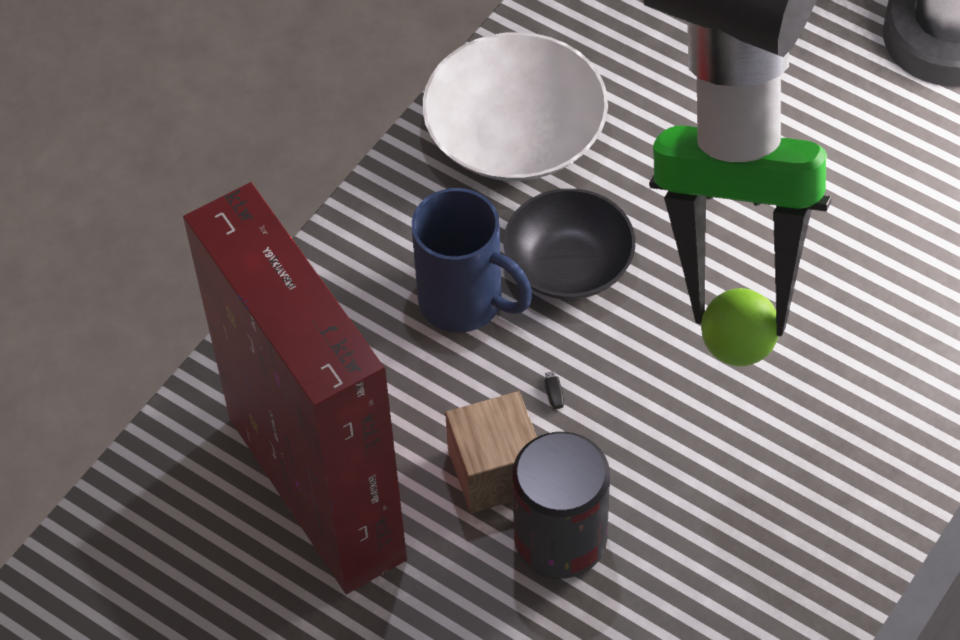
Verify: width of the bowl @ (570, 242) > 0.2 feet? Answer yes or no. Yes
Give me a length estimate for the mug. Use feet. It's 0.4 feet long.
What's the actual width across the cube @ (488, 447), in feet? It's about 0.2 feet across.
How far away from the viewer does the cube @ (488, 447) sit, in feet? Maybe 5.8 feet.
